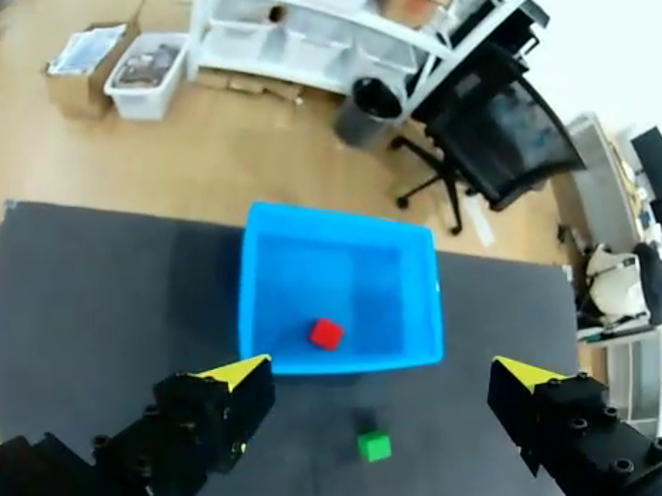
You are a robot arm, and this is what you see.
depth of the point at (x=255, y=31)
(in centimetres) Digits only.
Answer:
96.3
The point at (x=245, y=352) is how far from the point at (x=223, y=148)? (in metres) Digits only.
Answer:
1.107
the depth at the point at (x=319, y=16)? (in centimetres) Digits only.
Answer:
106.1
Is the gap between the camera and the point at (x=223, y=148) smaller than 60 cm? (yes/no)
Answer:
No.
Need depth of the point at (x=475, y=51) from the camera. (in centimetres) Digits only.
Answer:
104.9
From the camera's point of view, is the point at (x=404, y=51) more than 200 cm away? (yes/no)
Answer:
No.
